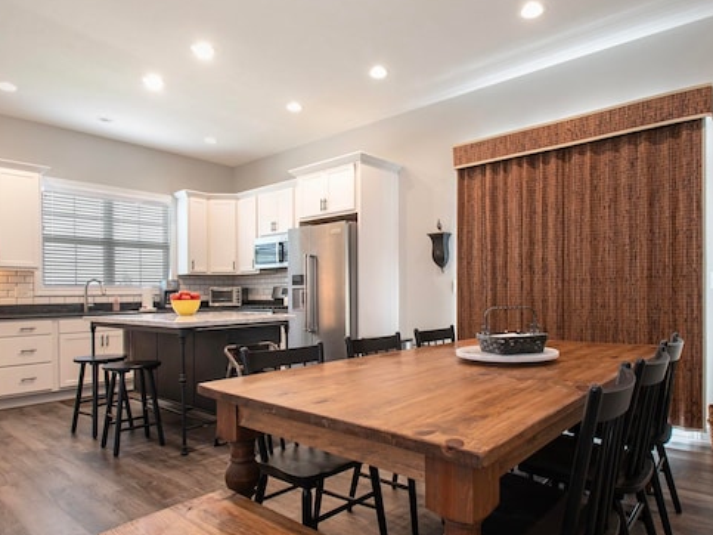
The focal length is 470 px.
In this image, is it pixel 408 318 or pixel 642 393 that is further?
pixel 408 318

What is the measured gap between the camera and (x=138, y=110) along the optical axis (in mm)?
5198

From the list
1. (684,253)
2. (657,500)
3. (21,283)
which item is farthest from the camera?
(21,283)

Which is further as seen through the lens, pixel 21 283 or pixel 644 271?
pixel 21 283

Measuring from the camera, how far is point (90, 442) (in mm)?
3687

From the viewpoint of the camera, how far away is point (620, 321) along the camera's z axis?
3.37m

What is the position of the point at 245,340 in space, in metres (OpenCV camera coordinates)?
(-0.93, 0.62, 4.09)

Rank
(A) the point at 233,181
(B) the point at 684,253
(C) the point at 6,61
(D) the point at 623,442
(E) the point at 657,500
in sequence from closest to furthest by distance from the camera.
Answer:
(D) the point at 623,442, (E) the point at 657,500, (B) the point at 684,253, (C) the point at 6,61, (A) the point at 233,181

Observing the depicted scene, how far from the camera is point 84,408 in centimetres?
485

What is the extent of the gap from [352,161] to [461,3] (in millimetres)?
1914

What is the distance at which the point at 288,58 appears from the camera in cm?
401

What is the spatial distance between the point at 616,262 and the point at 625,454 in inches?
83.0

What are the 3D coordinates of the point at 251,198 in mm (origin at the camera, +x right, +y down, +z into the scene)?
(-1418, -938, 6600)

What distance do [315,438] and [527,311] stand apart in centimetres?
303

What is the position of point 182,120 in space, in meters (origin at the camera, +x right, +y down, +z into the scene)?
(-1.95, -1.66, 5.50)

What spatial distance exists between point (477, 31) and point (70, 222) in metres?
5.12

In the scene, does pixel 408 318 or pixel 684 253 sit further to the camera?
pixel 408 318

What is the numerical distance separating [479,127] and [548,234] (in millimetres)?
1264

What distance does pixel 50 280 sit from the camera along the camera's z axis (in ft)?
18.8

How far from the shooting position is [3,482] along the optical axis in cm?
294

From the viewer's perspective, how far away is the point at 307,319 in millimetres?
4924

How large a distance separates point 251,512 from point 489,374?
0.94 m

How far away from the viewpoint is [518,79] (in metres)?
4.09
